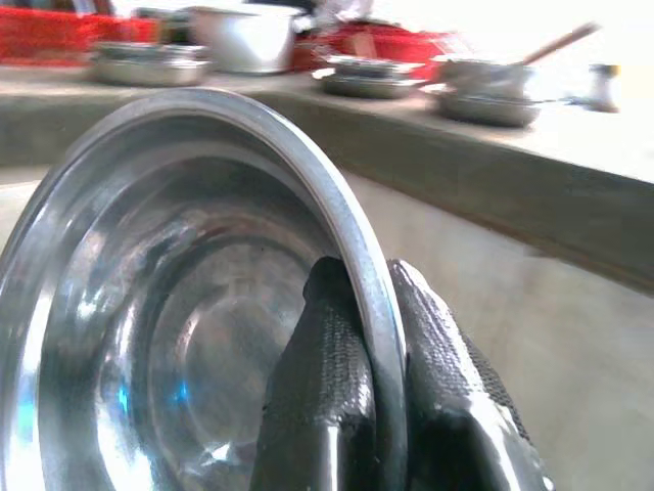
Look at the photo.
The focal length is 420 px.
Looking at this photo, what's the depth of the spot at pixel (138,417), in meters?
roughly 0.143 meters
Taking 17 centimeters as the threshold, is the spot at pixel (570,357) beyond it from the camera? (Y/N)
Y
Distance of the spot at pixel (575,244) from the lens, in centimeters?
roughly 38.2 centimeters
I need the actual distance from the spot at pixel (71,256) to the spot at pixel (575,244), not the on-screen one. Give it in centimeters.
roughly 39.9 centimeters
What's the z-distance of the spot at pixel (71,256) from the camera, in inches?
roughly 5.4 inches
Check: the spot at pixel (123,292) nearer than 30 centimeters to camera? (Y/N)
Y
